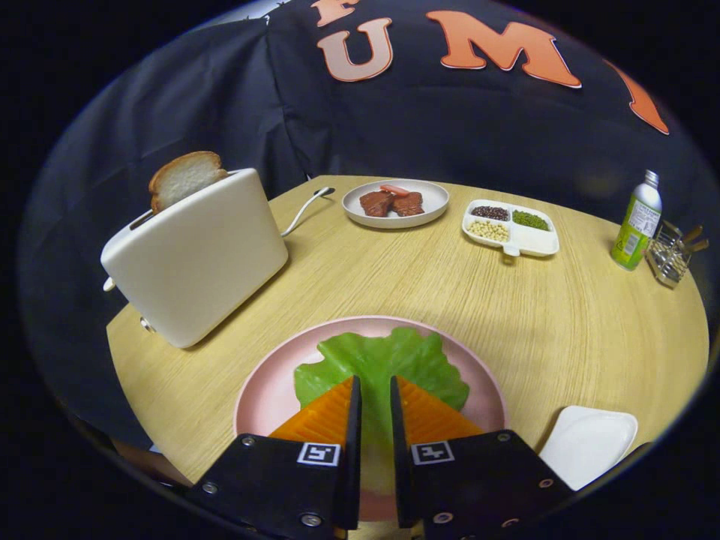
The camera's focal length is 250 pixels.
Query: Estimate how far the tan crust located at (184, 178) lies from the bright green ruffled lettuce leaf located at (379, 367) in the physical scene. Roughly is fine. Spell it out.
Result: Twenty-seven centimetres
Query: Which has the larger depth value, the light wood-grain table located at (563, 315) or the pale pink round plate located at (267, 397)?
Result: The light wood-grain table
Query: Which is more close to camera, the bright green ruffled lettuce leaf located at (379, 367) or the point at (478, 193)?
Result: The bright green ruffled lettuce leaf located at (379, 367)
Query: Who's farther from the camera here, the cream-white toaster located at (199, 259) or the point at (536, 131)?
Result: The point at (536, 131)
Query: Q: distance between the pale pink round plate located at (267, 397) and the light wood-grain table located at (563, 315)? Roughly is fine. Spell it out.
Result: Thirty-one centimetres
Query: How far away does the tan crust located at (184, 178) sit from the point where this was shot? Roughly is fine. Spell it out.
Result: Nineteen centimetres
